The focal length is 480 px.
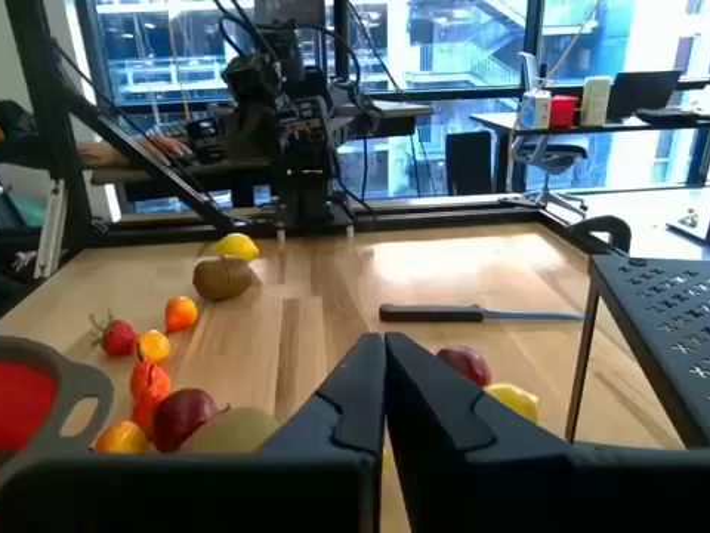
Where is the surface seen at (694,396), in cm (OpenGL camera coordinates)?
(11.8, -4.5, -16.8)

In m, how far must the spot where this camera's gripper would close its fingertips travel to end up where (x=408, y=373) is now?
0.027

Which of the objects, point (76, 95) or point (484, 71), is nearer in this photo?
point (76, 95)

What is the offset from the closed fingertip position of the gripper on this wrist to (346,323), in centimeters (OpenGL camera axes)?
(-1.7, -4.1, -39.0)

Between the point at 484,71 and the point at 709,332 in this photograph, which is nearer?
the point at 709,332

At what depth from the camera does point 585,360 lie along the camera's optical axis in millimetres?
304

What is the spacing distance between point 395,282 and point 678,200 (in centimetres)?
395.6

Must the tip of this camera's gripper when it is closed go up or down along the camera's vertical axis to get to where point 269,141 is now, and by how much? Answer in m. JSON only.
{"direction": "up", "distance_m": 0.168}

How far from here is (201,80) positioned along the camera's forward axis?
3413 millimetres

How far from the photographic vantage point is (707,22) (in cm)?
354.9

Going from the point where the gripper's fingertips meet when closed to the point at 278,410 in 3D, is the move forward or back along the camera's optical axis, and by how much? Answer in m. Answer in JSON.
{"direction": "forward", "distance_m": 0.264}

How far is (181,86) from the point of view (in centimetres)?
342.5

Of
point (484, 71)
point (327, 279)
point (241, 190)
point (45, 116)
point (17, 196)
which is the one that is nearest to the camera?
point (327, 279)

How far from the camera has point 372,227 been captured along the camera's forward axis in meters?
0.769

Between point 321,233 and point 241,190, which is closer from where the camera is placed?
point 321,233

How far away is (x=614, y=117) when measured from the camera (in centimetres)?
243.5

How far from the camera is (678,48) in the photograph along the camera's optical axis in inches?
141.50

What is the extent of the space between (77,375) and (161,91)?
3632 mm

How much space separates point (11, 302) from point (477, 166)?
3.304 metres

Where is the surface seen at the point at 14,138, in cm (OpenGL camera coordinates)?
(-61.3, 23.0, -83.7)

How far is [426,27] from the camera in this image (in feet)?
11.380

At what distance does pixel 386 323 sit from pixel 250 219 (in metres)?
0.359

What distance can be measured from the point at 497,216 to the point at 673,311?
1.903 ft

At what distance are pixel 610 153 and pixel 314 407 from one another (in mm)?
4284

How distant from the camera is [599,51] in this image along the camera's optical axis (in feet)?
11.757

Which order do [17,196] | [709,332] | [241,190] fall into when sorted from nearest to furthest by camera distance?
1. [709,332]
2. [241,190]
3. [17,196]

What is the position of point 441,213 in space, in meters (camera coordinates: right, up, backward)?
(0.143, 0.087, -0.799)
